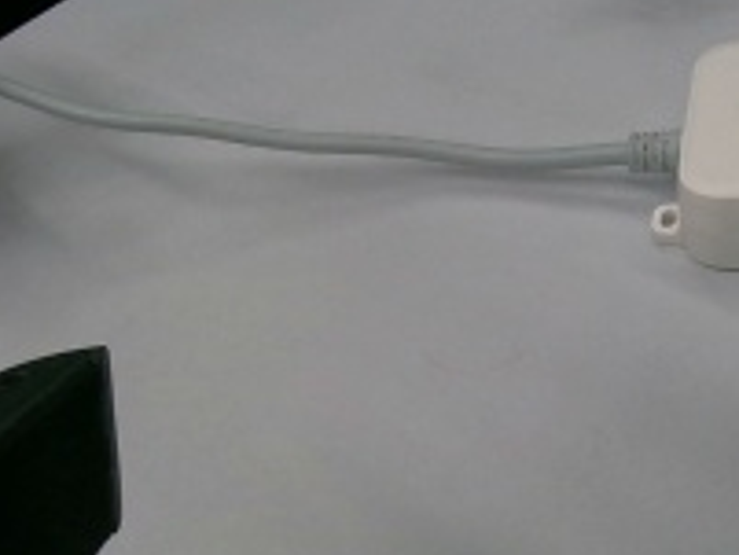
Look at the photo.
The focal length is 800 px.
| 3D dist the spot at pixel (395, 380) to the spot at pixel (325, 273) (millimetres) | 58 |
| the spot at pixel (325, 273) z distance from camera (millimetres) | 276 |
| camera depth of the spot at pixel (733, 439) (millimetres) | 182 |
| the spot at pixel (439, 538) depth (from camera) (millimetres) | 192 |
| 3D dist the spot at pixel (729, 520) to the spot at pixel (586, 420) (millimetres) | 42 |
